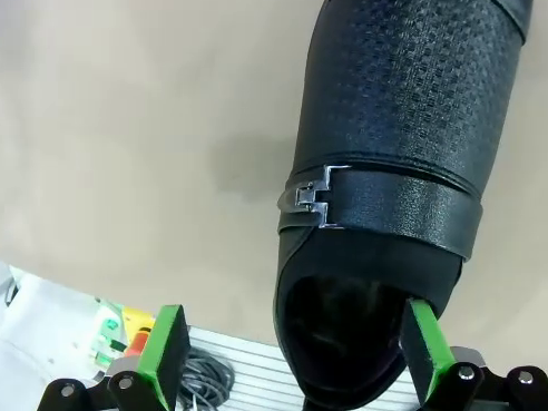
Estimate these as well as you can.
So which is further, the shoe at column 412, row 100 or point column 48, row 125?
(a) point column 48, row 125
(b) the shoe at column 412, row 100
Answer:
a
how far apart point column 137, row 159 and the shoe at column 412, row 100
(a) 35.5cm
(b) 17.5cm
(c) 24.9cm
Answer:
b
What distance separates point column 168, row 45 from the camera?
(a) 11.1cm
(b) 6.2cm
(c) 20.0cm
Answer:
c
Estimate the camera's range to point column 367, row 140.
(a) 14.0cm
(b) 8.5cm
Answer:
a
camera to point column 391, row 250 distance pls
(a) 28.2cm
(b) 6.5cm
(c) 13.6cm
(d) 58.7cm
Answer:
c
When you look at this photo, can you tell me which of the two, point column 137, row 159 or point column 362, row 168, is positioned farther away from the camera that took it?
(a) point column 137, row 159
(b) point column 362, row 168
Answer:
a
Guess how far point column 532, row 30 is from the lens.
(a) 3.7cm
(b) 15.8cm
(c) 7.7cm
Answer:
b
